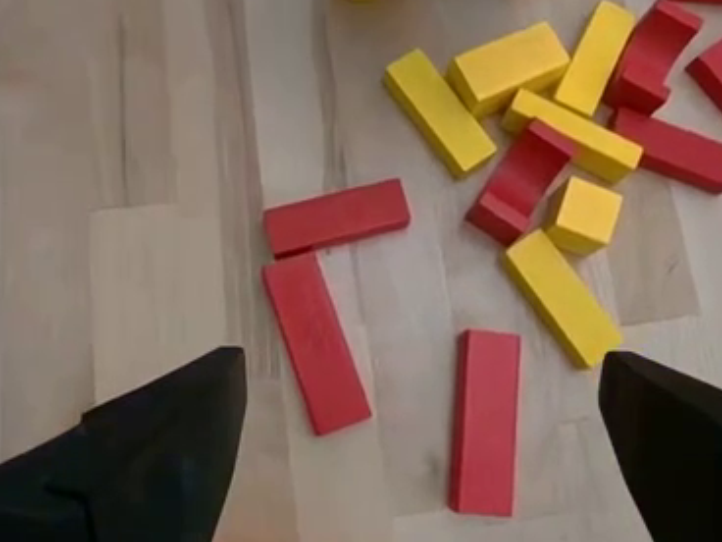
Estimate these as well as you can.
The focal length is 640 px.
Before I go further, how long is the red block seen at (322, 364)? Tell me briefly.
89 mm.
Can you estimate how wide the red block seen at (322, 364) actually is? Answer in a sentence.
It measures about 28 mm.
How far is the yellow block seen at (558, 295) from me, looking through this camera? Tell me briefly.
Approximately 335 mm.
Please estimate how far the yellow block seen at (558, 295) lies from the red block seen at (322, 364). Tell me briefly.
About 128 mm apart.
